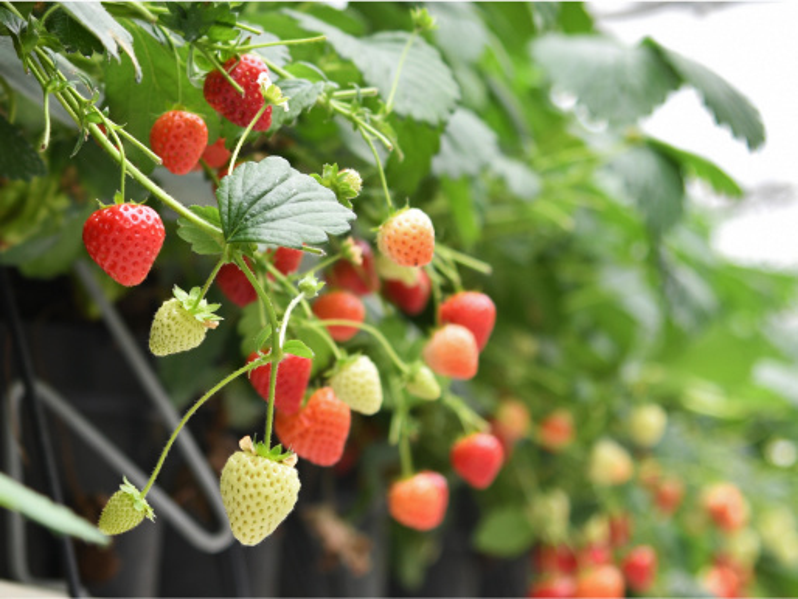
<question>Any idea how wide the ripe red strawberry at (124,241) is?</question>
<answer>Something like 3.1 centimetres.</answer>
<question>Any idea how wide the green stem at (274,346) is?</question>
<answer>That'd be about 0.2 centimetres.</answer>
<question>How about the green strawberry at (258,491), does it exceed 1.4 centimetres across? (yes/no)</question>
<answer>yes</answer>
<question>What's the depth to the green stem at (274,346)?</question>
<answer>47.3 centimetres or so.</answer>
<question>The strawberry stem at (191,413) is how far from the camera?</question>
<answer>Its depth is about 47.5 centimetres.</answer>
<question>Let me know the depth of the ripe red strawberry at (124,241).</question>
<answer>That's 48.4 centimetres.</answer>
